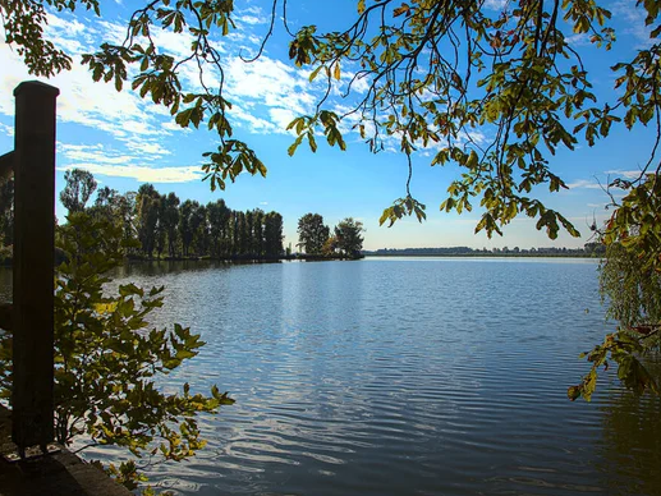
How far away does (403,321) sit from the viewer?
18754 millimetres

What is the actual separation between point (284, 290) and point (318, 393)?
24.3 meters

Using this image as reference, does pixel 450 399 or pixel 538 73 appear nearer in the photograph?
pixel 538 73

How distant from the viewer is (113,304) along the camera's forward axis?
109 inches

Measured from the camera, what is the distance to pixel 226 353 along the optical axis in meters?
12.8

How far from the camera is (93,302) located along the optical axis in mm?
2507

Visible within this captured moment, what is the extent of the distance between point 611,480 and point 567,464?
0.54 metres

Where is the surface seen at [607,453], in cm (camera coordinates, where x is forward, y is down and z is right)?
(639, 298, 404)

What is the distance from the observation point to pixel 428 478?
18.5 ft

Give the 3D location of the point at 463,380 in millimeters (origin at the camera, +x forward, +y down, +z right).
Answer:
(10089, 3022, 3039)

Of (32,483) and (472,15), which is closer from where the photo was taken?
(32,483)

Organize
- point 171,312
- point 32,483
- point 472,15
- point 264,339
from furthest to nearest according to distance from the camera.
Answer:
1. point 171,312
2. point 264,339
3. point 472,15
4. point 32,483

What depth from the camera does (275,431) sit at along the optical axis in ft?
23.4

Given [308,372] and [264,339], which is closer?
[308,372]

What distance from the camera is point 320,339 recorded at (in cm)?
1507

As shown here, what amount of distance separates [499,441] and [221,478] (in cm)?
409

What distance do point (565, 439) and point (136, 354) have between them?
271 inches

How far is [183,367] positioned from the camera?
10.9m

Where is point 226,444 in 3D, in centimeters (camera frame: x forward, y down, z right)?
(662, 291, -153)

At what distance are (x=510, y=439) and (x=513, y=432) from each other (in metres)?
0.29

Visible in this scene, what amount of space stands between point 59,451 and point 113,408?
0.38 m

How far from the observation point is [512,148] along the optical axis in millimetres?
3005

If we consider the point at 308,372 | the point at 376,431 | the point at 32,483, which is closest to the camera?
the point at 32,483
